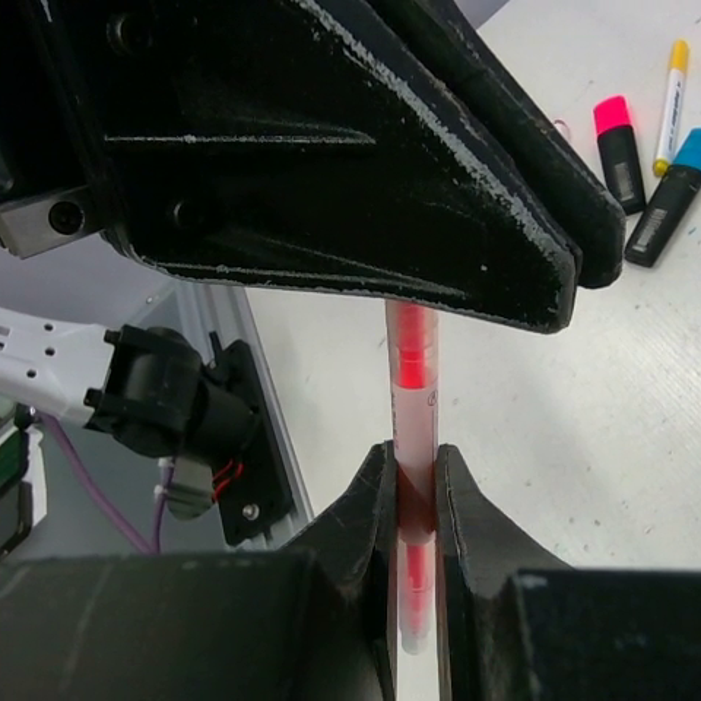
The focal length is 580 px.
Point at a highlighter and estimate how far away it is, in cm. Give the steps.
Location: (697, 156)
Opposite edges: (658, 187), (689, 205)
Apparent size = sqrt((689 - 658)**2 + (205 - 187)**2) = 36 px
Physical size ~ 2.4 cm
Depth = focal length * physical size / apparent size = 580 * 2.4 / 36 = 38.7 cm
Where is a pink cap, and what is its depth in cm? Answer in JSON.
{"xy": [609, 113], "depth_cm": 44.0}
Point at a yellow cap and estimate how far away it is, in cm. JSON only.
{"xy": [681, 50], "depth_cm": 44.0}
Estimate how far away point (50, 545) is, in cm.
62.1
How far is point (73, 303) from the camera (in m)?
0.696
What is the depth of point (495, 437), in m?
0.403
